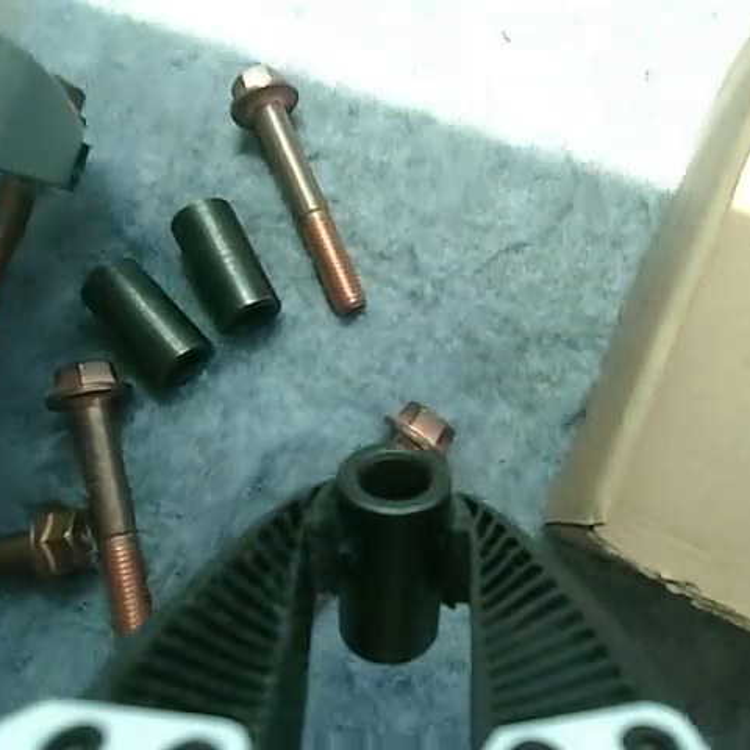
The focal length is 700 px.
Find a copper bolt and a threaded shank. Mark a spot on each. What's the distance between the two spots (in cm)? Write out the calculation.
Copper bolt: at (263, 105), depth ≈ 20.1 cm
Threaded shank: at (336, 272), depth ≈ 19.6 cm
Gap across the image ≈ 5.3 cm
Depth gap = 20.1 - 19.6 = 0.5 cm
Distance = √(gap across the image² + depth gap²) = √(5.3² + 0.5²) = 5.3 cm
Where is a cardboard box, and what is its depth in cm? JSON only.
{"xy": [739, 464], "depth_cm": 19.0}
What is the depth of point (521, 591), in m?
0.095
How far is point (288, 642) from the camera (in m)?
0.088
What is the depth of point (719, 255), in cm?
20.4
